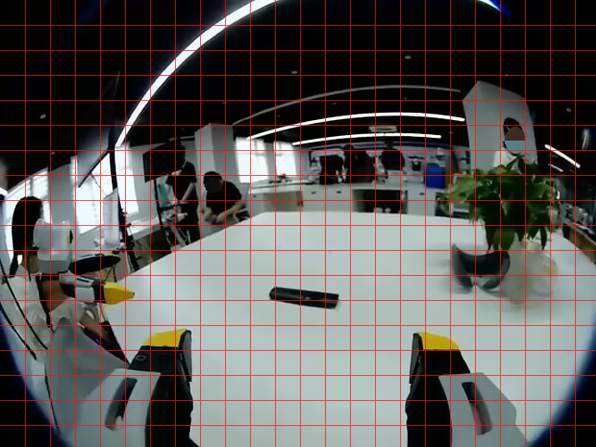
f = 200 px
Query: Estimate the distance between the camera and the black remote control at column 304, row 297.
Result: approx. 39.3 centimeters
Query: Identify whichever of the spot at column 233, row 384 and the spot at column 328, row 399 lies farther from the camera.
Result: the spot at column 233, row 384
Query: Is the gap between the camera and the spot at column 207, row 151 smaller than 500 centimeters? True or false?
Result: true
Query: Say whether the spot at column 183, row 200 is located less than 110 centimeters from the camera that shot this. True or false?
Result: false
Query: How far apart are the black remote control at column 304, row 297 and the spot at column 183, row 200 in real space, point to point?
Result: approx. 233.9 centimeters
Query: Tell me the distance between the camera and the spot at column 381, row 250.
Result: approx. 58.2 centimeters
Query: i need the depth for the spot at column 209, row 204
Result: approx. 203.9 centimeters
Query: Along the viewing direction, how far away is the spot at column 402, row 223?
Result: approx. 81.5 centimeters
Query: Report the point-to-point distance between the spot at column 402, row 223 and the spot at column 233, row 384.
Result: approx. 87.3 centimeters
